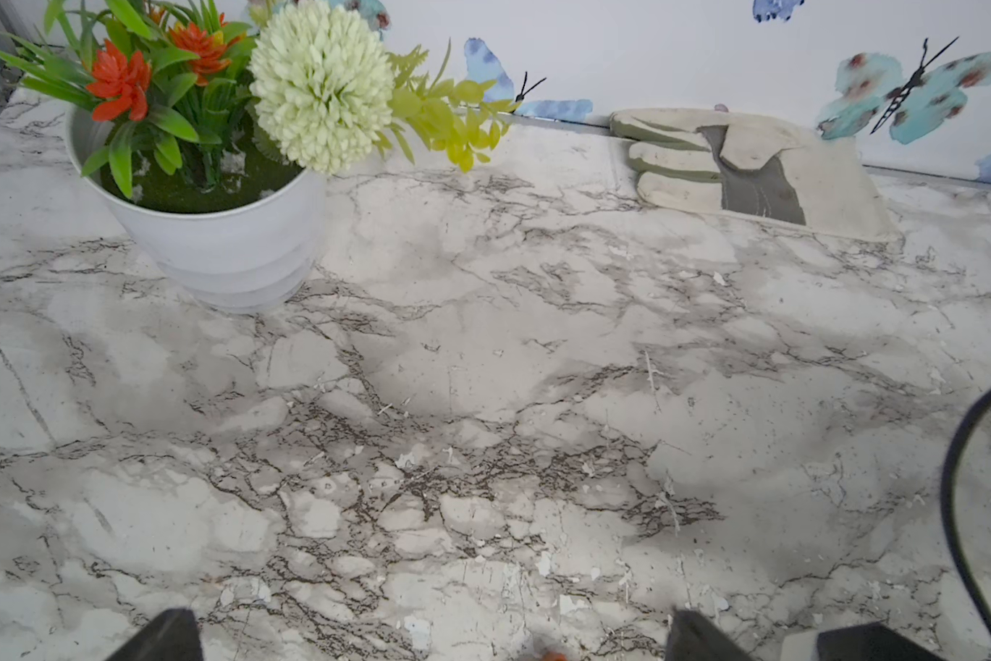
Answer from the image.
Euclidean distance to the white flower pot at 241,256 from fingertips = 214 millimeters
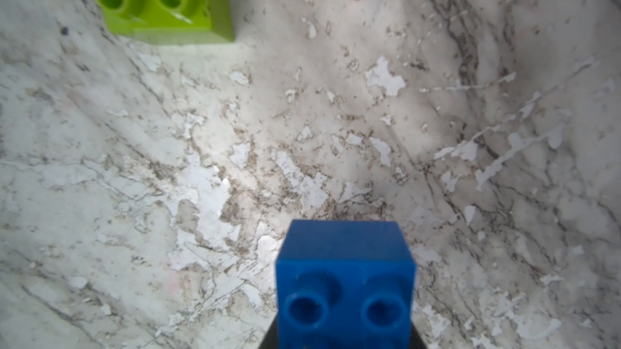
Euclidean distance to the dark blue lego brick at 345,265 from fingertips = 50 millimeters
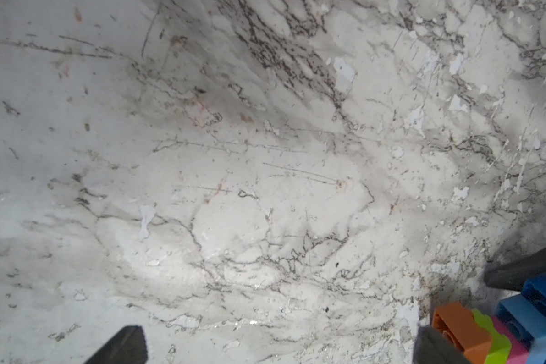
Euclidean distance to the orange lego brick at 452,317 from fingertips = 173 millimeters
